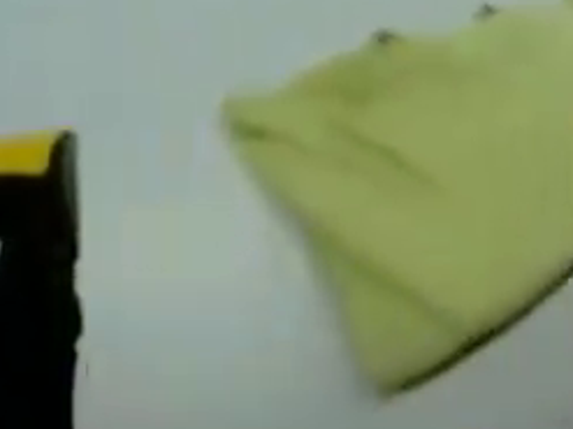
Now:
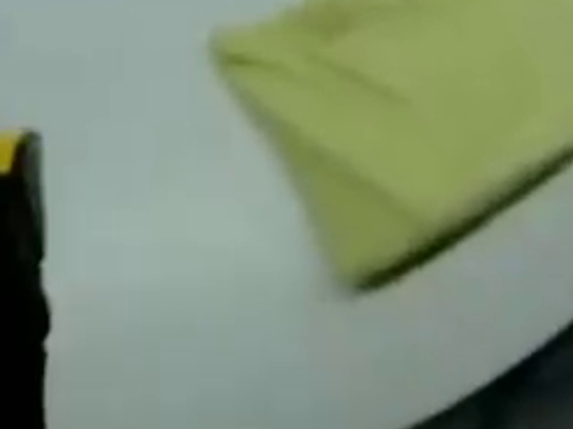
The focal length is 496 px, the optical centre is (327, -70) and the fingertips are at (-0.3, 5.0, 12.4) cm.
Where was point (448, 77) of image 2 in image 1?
[489, 153]
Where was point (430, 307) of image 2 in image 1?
[464, 407]
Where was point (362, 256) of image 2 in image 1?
[392, 359]
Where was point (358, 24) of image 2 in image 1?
[390, 91]
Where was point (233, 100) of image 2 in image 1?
[248, 178]
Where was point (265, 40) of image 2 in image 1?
[286, 109]
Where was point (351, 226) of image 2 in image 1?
[378, 324]
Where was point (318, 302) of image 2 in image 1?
[346, 402]
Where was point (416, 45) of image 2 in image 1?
[454, 116]
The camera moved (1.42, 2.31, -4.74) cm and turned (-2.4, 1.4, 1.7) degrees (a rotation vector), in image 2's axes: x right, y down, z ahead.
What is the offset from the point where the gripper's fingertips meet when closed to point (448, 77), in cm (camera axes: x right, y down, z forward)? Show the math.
Same point in image 1: (489, 153)
Lens distortion: too large to triangulate
Estimated depth: about 35.5 cm
Right of the camera: about 9.1 cm
Down from the camera: about 11.1 cm
Offset = (right, down, depth) - fingertips = (9.1, 11.1, 35.5) - (-0.3, 5.0, 12.4) = (9.4, 6.1, 23.1) cm
Would the fingertips close on that exact spot? no
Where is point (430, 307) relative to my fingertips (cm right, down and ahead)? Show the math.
Same point in image 1: (464, 407)
Lens distortion: too large to triangulate
Estimated depth: about 21.0 cm
Right of the camera: about 5.6 cm
Down from the camera: about 20.8 cm
Offset = (right, down, depth) - fingertips = (5.6, 20.8, 21.0) - (-0.3, 5.0, 12.4) = (5.9, 15.8, 8.6) cm
Would the fingertips close on that exact spot? no
